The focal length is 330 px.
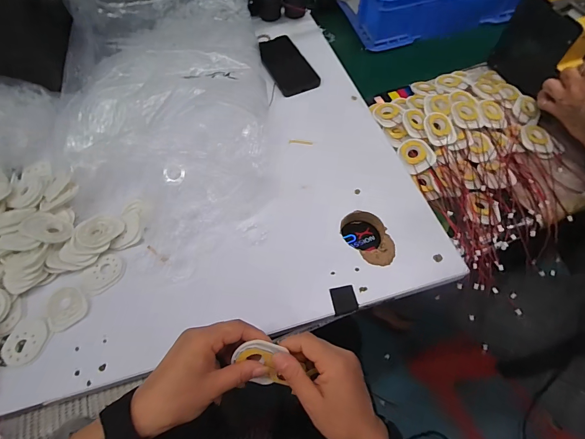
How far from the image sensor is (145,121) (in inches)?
19.12

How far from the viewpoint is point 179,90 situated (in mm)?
484

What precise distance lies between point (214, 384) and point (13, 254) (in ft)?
1.117

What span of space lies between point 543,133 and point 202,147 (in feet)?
1.855

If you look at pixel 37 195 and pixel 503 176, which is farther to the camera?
pixel 503 176

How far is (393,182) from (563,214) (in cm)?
25.2

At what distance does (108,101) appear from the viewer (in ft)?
1.661

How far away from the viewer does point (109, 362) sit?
399mm

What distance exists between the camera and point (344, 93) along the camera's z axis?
0.617 meters

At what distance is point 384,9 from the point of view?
0.657 meters

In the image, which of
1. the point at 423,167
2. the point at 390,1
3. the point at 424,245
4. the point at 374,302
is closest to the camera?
the point at 374,302

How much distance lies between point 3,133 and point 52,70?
0.517ft

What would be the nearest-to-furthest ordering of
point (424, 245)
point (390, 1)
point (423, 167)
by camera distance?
point (424, 245) < point (423, 167) < point (390, 1)

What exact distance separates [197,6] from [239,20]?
0.284ft

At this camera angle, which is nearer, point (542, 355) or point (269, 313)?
point (269, 313)

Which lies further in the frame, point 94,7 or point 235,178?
point 94,7

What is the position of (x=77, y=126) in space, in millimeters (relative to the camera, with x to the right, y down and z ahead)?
(-336, -145, 510)

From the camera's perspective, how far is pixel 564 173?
1.811 feet

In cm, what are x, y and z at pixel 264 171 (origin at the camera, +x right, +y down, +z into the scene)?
(-4.3, -7.2, 50.4)

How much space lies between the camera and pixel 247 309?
19.24 inches

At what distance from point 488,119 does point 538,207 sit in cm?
16.4

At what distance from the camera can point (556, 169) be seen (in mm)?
554

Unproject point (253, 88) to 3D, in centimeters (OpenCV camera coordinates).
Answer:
(-6.6, -21.7, 55.2)
